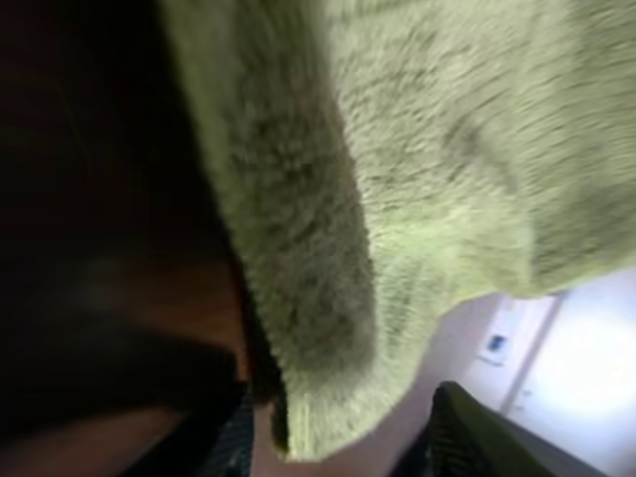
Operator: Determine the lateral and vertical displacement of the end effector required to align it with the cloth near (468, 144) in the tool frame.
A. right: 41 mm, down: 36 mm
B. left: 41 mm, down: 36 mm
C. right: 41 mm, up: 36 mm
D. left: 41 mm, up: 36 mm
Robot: C. right: 41 mm, up: 36 mm
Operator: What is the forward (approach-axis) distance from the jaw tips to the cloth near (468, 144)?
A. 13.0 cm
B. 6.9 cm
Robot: B. 6.9 cm
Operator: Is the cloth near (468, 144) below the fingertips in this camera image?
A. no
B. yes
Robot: A. no
